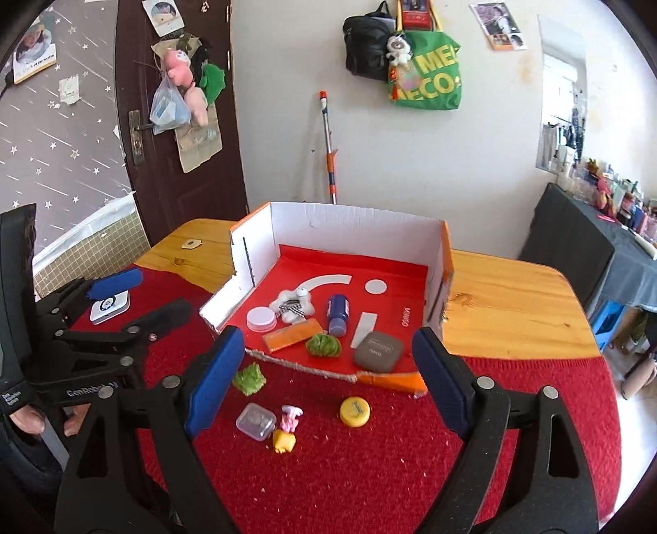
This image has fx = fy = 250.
Question: Which of the yellow cap at (354, 411) and the yellow toy at (284, 442) is the camera farther from?
Answer: yellow cap

Question: How far is the open cardboard box at (349, 222) beyond the grey compact at (378, 351) as seen from the camera? In inches, please. Leave out the unit.
Answer: 5.0

Question: Give the depth of the pink toy at (290, 416) relative to the camera. In inches, please. Leave out the unit.
Answer: 8.4

Question: what is distance of pixel (344, 120) to the camera
In inches, please. Leave out the unit.
Answer: 45.9

Question: Tell me whether pixel (463, 239) is closer to the camera than pixel (435, 130). Write 1 for yes and 0 for no.
Answer: 0

